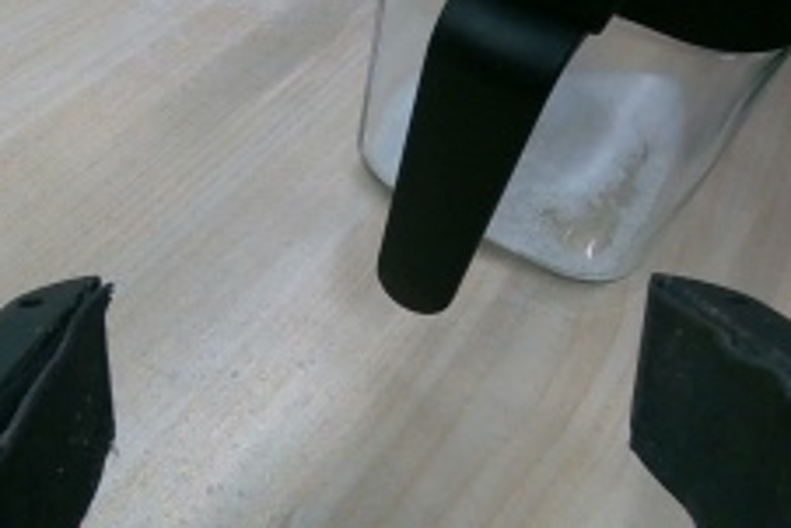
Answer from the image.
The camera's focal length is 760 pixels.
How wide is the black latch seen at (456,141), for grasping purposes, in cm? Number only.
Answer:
1.7
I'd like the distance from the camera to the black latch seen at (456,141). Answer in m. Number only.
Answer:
0.115
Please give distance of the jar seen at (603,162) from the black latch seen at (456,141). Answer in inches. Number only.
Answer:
1.7
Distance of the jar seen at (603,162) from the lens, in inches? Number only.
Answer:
5.6
